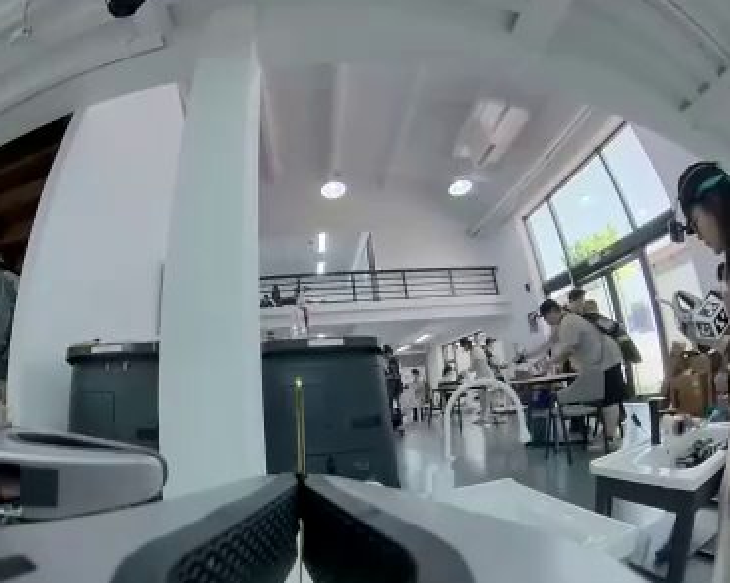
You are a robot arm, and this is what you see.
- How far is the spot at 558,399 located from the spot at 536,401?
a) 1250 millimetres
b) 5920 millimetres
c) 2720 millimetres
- a) 1250 millimetres
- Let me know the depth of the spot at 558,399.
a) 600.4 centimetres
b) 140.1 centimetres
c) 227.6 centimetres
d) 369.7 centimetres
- c) 227.6 centimetres
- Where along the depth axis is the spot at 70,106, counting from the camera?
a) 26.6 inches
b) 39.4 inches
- b) 39.4 inches
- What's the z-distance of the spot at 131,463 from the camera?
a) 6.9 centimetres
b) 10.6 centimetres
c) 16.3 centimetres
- b) 10.6 centimetres
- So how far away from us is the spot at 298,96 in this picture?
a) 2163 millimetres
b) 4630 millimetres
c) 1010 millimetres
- b) 4630 millimetres
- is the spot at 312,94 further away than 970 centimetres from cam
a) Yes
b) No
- b) No
